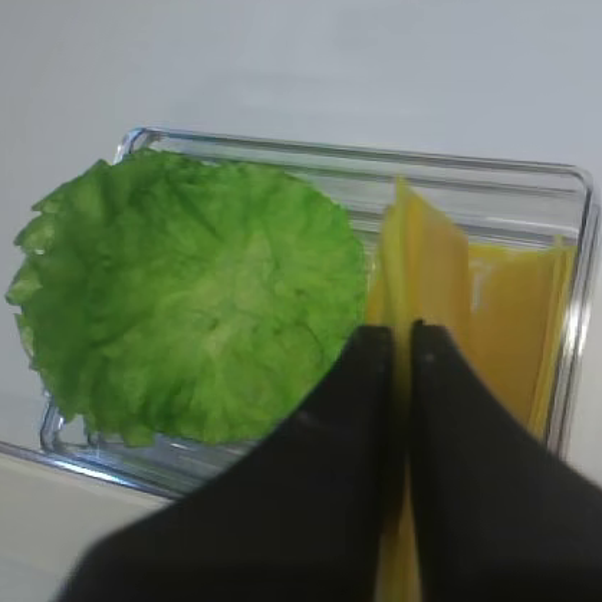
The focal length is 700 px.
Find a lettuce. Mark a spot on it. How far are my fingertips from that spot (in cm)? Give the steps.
Where the fingertips would meet: pixel (402, 429), depth ≈ 11.9 cm
Lettuce: pixel (187, 292), depth ≈ 29.5 cm
Forward = object depth - fingertip depth = 29.5 - 11.9 = 17.6 cm
Right of the fingertips ≈ -9.0 cm
Down from the fingertips ≈ -0.9 cm
Straight-line distance = √(forward² + right² + down²) = √(17.6² + (-9.0)² + (-0.9)²) = 19.8 cm
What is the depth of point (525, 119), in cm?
31.0
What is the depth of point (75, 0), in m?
0.434
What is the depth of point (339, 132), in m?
0.341
